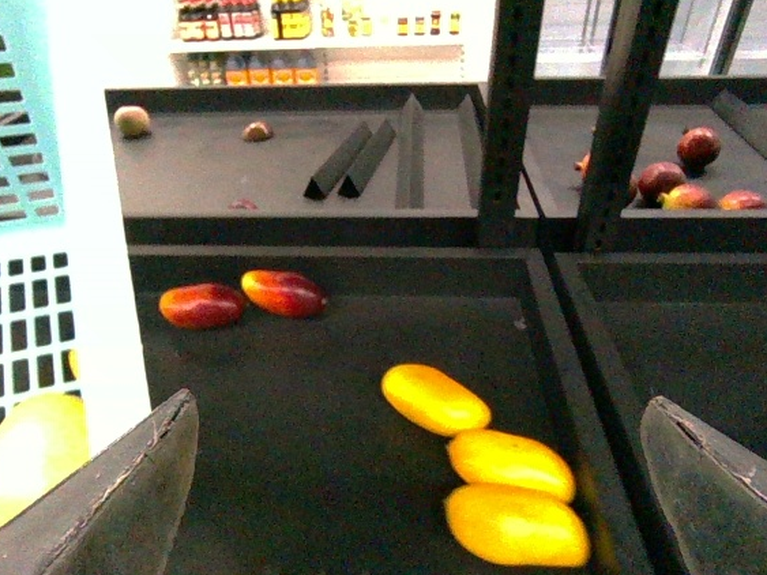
- State whether the yellow fruit at (508, 525) lies to the right or left of the basket at (34, 266) as seen in the image. Answer in JSON.
- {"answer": "right"}
- quick one: in the image, would the yellow fruit at (508, 525) go down or up to get to the basket at (34, 266)? Answer in JSON.
- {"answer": "up"}
